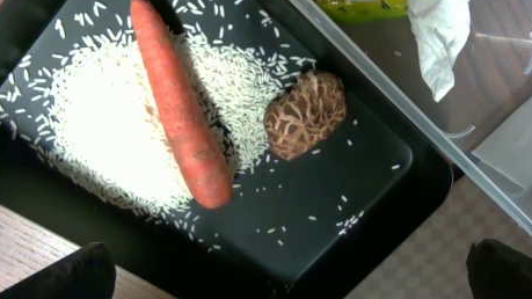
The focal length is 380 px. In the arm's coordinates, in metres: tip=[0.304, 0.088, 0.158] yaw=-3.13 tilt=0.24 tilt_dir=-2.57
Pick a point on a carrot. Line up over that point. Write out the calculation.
Carrot: at (198, 155)
Where the gripper would land: (240, 98)
Gap right in the picture ~ -0.028 m
Gap up in the picture ~ -0.029 m
Picture right, in the arm's axes = (cos(yaw), sin(yaw)) = (cos(-3.13), sin(-3.13)) = (-1.000, -0.012)
Picture up, in the arm's axes = (-sin(yaw), cos(yaw)) = (0.012, -1.000)
Move = gap right * picture right + gap up * picture up = -0.028 * (-1.000, -0.012) + (-0.029) * (0.012, -1.000) = (0.028, 0.029) m
Target = tip + move = (0.304, 0.088) + (0.028, 0.029) = (0.332, 0.117) m
Length of the move = sqrt(0.028**2 + 0.029**2) = 0.040 m
Already lined up (within 0.02 m)? 0.040 >= 0.02, so no
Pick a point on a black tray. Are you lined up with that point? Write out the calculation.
Black tray: at (268, 285)
Where the gripper would land: (240, 98)
Gap right in the picture ~ 0.017 m
Gap up in the picture ~ -0.160 m
Picture right, in the arm's axes = (cos(yaw), sin(yaw)) = (cos(-3.13), sin(-3.13)) = (-1.000, -0.012)
Picture up, in the arm's axes = (-sin(yaw), cos(yaw)) = (0.012, -1.000)
Move = gap right * picture right + gap up * picture up = 0.017 * (-1.000, -0.012) + (-0.160) * (0.012, -1.000) = (-0.019, 0.160) m
Target = tip + move = (0.304, 0.088) + (-0.019, 0.160) = (0.285, 0.248) m
Length of the move = sqrt((-0.019)**2 + 0.160**2) = 0.161 m
Lined up (within 0.02 m)? 0.161 >= 0.02, so no
